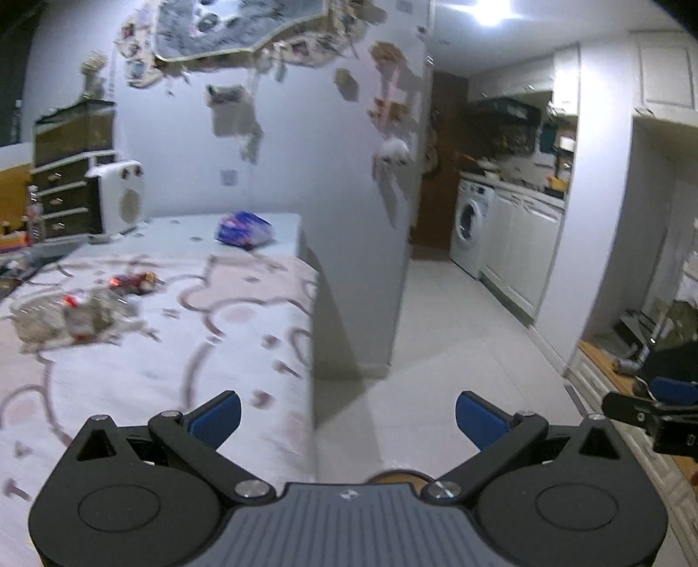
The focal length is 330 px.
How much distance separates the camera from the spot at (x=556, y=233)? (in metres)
1.638 m

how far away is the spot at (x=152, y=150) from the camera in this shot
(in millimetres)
927 mm

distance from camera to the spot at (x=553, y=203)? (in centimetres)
163.3 cm

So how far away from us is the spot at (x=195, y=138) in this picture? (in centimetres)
93.4 cm

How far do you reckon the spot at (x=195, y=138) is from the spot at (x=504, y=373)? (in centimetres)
180.1 cm

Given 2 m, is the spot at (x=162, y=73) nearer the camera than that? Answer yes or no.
yes

